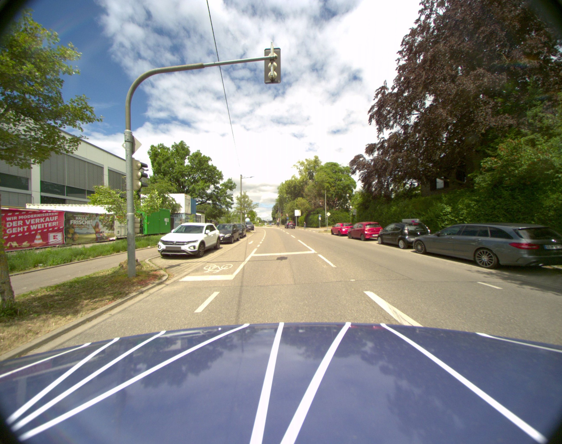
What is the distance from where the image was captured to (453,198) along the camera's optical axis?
12.9m

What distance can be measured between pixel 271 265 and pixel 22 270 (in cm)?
764

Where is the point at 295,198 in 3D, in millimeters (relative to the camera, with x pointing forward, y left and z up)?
(66538, -4392, 8738)

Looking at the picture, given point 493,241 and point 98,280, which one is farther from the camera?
point 493,241

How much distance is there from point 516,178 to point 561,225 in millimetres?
2582

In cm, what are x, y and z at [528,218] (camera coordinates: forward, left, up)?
(857, -1069, 25)

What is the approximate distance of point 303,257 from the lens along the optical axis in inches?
352

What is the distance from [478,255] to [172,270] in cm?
1041

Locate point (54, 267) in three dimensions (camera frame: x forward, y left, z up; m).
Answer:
(6.50, 7.51, -1.44)

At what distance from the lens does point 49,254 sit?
7297mm

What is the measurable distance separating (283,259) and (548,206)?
10911mm

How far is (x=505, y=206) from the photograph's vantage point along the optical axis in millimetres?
9409

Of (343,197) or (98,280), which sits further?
(343,197)

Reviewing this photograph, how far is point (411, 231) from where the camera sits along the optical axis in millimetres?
10651

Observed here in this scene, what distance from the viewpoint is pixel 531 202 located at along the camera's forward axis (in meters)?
8.52

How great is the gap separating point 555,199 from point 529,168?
1520 millimetres

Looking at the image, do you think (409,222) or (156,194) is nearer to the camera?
(156,194)

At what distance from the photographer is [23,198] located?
56.0ft

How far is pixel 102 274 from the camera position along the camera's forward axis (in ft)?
20.3

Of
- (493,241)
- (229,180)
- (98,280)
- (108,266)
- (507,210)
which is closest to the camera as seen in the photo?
(98,280)

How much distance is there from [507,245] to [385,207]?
15.3 meters

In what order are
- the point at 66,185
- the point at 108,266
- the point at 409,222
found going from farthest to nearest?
1. the point at 66,185
2. the point at 409,222
3. the point at 108,266

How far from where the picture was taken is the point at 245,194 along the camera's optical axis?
28250mm
